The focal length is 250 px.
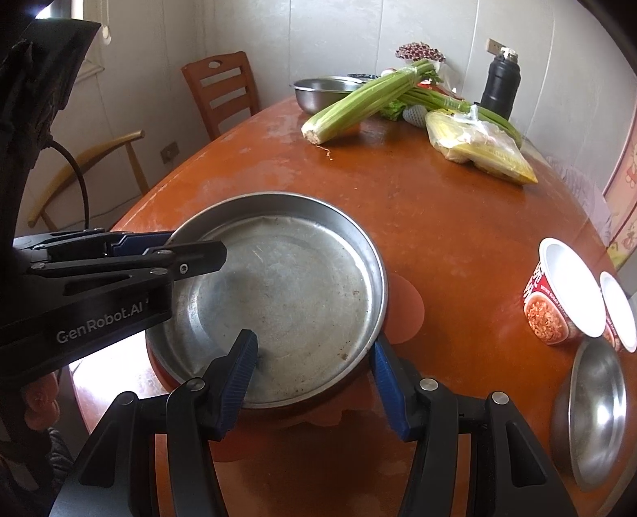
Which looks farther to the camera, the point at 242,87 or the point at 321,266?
the point at 242,87

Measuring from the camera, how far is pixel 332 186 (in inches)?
10.79

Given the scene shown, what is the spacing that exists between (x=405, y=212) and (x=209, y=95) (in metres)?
0.948

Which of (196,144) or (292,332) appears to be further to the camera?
(196,144)

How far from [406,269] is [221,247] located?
0.145 metres

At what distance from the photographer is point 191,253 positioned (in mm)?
116

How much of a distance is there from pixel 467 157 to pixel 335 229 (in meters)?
0.315

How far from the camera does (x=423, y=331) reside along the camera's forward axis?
16.4 centimetres

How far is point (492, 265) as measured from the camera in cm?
21.0

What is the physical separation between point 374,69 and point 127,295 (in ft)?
3.851

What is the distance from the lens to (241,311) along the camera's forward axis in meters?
0.135

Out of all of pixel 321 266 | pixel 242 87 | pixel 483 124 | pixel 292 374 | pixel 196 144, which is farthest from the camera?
pixel 196 144

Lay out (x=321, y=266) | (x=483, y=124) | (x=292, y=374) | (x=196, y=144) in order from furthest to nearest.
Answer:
(x=196, y=144), (x=483, y=124), (x=321, y=266), (x=292, y=374)

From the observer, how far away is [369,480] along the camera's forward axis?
0.099 meters

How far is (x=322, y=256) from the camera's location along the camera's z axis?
6.14 inches

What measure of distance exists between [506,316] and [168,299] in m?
0.240

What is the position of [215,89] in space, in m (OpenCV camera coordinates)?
(-0.415, -0.698, 0.796)

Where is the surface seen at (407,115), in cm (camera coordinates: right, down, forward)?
(18.5, -30.1, 44.2)

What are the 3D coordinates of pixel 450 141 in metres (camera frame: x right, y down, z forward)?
(0.204, -0.185, 0.323)

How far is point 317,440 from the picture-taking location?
0.116 meters

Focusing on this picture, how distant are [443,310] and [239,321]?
147 mm

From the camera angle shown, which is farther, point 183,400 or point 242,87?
point 242,87

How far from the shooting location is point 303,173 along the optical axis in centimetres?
29.2
